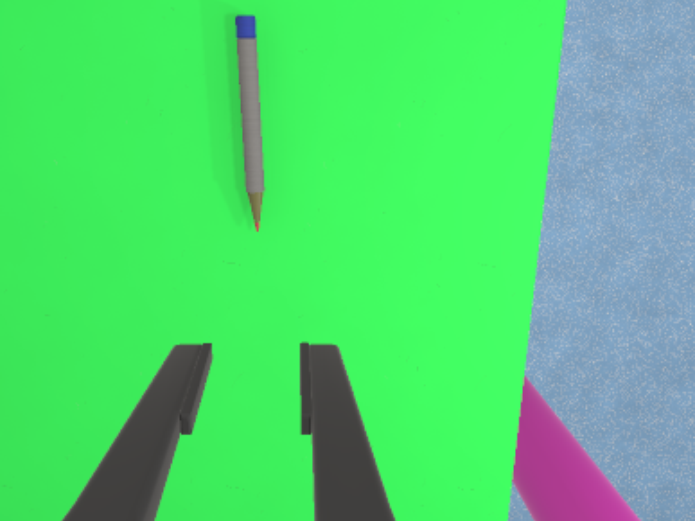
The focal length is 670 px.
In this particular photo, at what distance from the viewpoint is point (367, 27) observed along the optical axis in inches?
16.39

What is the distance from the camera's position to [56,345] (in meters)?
0.451

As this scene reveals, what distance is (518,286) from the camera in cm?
46.5

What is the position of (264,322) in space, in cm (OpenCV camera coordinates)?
(-5.8, 4.3, 45.8)

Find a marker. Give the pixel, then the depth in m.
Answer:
(250, 112), 0.411 m

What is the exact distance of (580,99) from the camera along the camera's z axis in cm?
120.8

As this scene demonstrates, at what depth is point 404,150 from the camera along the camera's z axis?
0.437 metres

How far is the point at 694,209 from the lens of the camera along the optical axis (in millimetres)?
1274

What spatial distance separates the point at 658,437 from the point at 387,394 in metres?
1.119

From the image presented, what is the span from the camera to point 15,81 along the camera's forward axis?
0.407 metres

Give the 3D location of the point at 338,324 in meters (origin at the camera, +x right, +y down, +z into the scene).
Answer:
(-0.007, 0.044, 0.463)

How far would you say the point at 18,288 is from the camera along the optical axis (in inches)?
17.28
